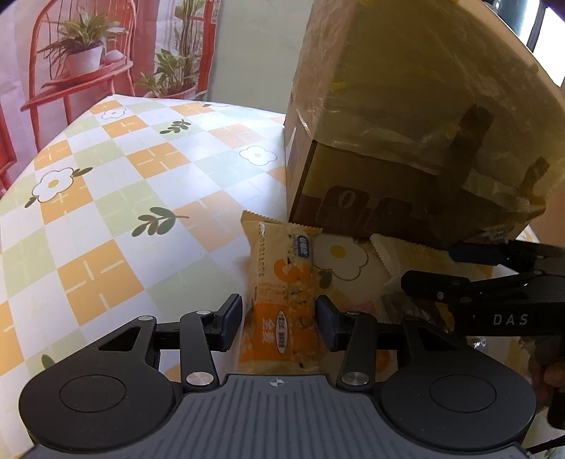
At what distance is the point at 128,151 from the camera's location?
252 mm

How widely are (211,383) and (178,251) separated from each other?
0.467ft

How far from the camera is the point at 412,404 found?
4.8cm

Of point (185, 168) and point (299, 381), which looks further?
point (185, 168)

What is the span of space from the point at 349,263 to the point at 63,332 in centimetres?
22.5

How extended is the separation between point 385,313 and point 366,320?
0.345 ft

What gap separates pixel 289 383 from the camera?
0.060m

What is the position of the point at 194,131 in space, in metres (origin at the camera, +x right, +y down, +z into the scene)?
(-0.109, -0.137, 0.302)

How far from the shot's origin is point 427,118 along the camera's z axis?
139mm

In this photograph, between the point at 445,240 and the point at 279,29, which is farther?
the point at 279,29

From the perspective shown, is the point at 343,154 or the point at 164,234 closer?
the point at 343,154

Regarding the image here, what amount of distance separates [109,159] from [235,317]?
23.9cm

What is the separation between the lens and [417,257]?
221 mm

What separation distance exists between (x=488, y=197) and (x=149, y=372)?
0.258 meters

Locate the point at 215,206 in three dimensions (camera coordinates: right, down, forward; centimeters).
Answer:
(-5.6, -2.9, 22.4)

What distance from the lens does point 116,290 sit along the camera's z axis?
153 millimetres

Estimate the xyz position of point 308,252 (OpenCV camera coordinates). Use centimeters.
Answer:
(1.7, 0.8, 16.3)

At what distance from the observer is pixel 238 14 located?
40.17 inches

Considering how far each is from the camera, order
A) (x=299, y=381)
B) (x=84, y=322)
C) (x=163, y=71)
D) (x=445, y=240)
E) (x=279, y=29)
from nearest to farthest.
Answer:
(x=299, y=381), (x=84, y=322), (x=445, y=240), (x=163, y=71), (x=279, y=29)

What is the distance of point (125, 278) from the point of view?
161 mm

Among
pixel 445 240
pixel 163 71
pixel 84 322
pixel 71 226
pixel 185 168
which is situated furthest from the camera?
pixel 163 71

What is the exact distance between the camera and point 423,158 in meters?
0.161

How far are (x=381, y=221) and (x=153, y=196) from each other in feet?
0.666
